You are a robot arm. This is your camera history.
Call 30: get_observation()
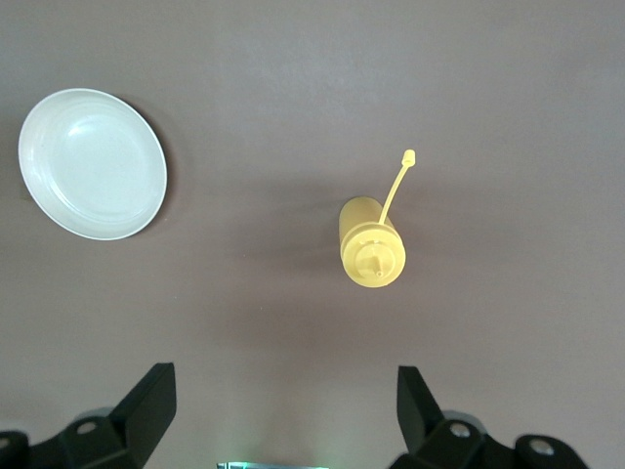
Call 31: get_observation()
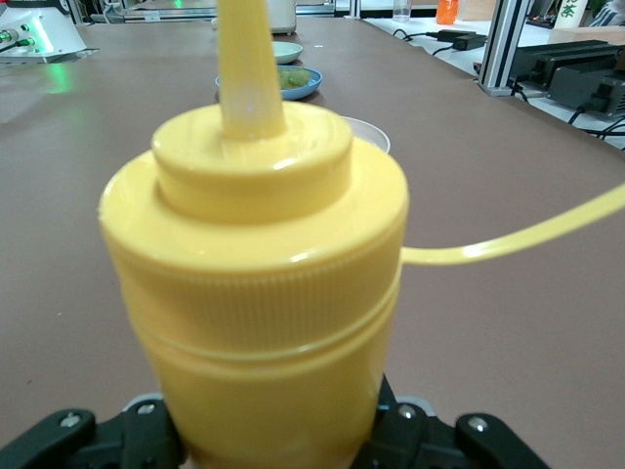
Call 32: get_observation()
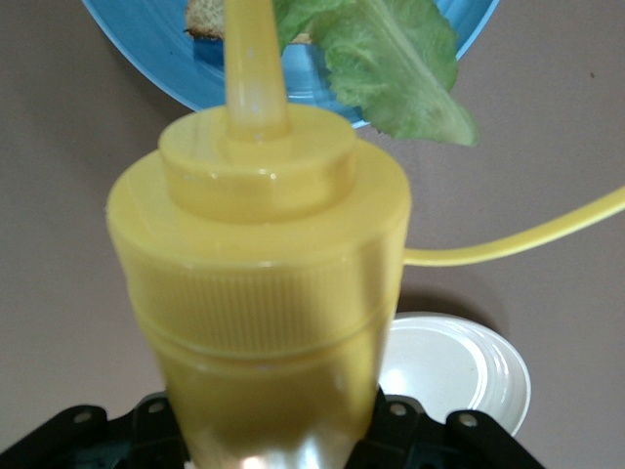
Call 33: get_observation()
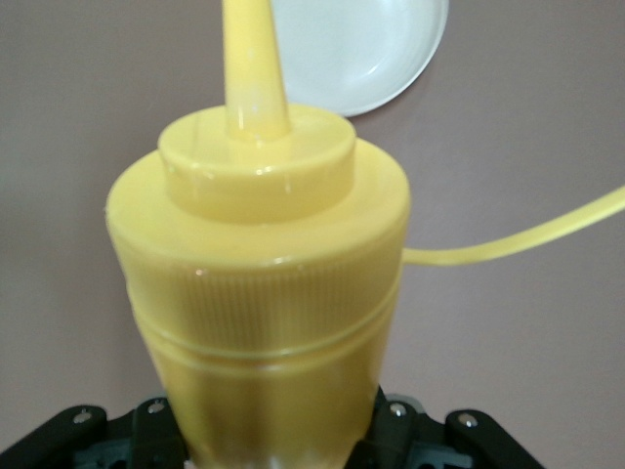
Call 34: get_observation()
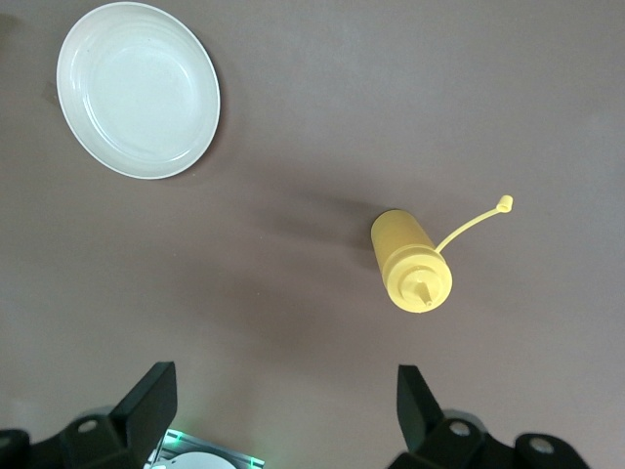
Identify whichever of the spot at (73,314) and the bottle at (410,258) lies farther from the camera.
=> the spot at (73,314)
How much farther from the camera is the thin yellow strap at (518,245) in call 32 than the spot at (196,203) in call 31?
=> 7.4 inches
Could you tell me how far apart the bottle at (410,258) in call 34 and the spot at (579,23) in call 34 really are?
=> approx. 13.4 inches
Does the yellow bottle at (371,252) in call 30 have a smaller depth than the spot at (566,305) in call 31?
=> no
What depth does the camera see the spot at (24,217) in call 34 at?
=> approx. 21.0 inches
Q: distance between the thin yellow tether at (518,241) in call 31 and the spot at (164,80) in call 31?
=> approx. 29.8 inches
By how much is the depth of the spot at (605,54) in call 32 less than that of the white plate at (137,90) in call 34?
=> 10.0 inches
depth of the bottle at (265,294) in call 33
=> approx. 2.4 inches
